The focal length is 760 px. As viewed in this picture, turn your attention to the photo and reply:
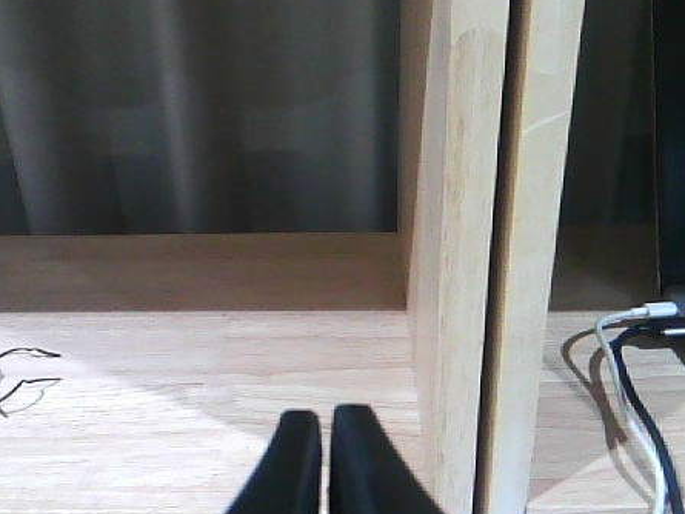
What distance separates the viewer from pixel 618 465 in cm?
35.4

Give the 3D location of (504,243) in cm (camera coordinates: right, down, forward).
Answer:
(5.9, -0.5, 27.9)

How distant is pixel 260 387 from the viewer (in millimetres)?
410

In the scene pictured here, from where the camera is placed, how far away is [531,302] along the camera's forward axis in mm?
287

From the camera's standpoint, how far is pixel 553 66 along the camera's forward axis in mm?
251

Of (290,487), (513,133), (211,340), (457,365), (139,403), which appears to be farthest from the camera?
(211,340)

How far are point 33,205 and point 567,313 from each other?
17.27 inches

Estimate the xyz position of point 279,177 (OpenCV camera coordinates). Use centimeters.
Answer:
(-5.4, -6.8, 65.1)

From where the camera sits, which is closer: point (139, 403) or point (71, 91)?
point (139, 403)

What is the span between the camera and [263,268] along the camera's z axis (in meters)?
0.543

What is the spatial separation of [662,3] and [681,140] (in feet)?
0.278

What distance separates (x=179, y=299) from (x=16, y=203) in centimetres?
24.9

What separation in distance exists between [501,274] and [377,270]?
0.253 meters

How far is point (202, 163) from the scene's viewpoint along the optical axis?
2.113 feet

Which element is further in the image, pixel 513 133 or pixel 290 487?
pixel 513 133

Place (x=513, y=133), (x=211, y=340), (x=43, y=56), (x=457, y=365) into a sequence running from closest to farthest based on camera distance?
1. (x=513, y=133)
2. (x=457, y=365)
3. (x=211, y=340)
4. (x=43, y=56)

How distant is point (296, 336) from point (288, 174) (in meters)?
0.227

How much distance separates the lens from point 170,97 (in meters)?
0.615

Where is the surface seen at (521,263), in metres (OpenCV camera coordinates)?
(0.065, 0.003, 0.280)

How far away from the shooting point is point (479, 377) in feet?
0.970

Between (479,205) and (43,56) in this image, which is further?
(43,56)

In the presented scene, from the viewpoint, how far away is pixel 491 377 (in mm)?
306

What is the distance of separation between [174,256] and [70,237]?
0.320 ft
